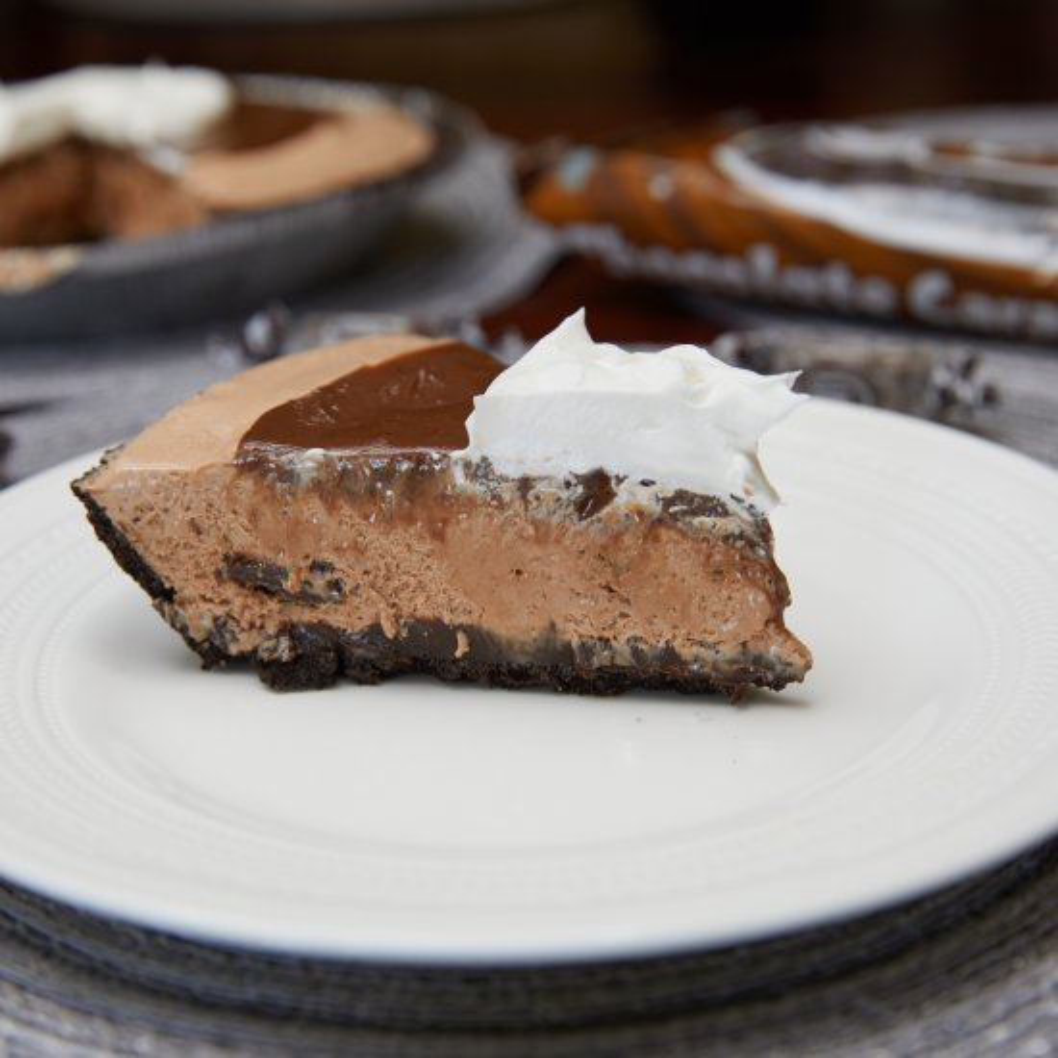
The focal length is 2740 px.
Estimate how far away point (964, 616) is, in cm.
42.0
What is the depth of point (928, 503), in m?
0.453
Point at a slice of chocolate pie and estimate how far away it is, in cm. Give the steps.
Pixel: (460, 520)
Endpoints: (79, 497), (766, 526)
Apparent size = √((766 - 79)² + (526 - 497)²) = 688 px
Physical size ≈ 10.6 cm
Depth = focal length × physical size / apparent size = 2740 × 10.6 / 688 = 42.2 cm
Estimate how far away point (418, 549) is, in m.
0.426
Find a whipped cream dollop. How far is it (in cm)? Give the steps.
Pixel: (629, 414)
Endpoints: (476, 403), (799, 403)
Apparent size = 799 - 476 = 323 px
Physical size ≈ 4.9 cm
Depth = focal length × physical size / apparent size = 2740 × 4.9 / 323 = 41.6 cm
